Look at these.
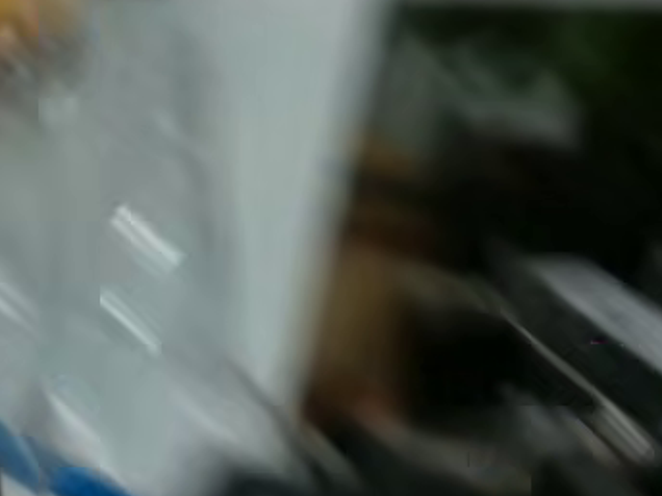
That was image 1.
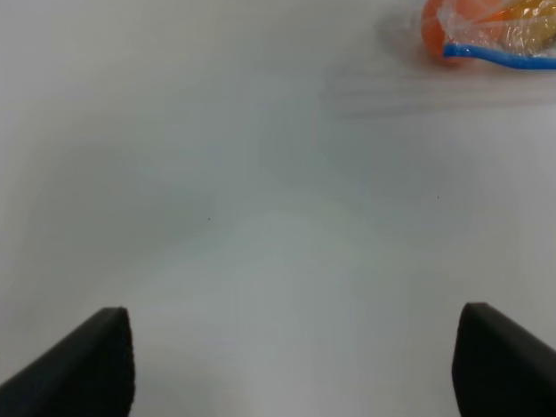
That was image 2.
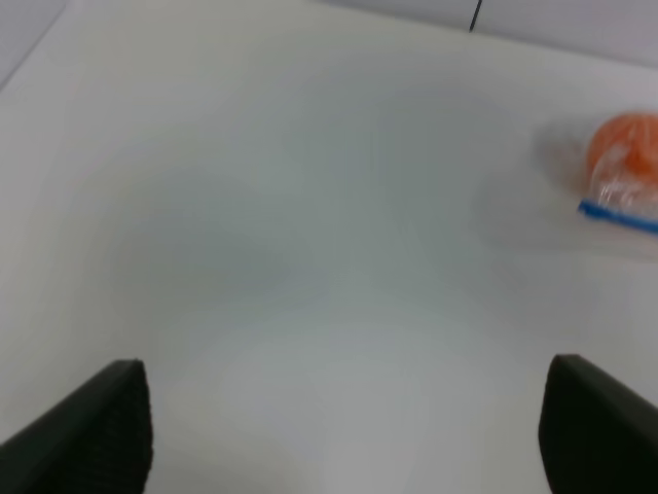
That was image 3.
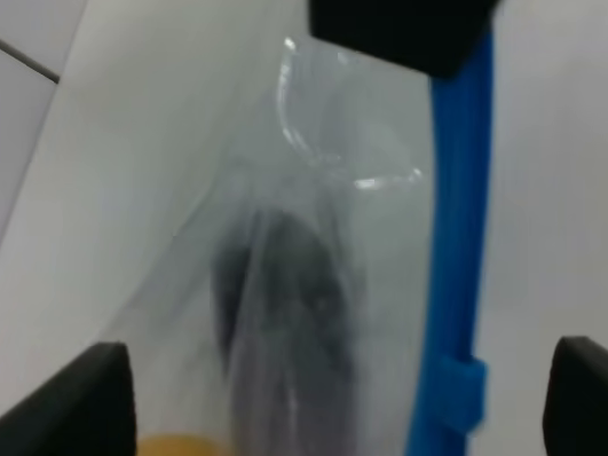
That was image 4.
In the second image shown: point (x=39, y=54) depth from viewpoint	51.8 cm
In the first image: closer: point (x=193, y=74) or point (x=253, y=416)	point (x=193, y=74)
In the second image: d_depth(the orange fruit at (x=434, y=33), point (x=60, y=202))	9.0 cm
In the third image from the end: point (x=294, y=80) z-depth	51.0 cm
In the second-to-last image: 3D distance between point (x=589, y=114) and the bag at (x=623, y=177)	11.6 cm
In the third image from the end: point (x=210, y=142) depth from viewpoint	46.2 cm
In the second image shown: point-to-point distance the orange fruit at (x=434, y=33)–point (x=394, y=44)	4.6 cm
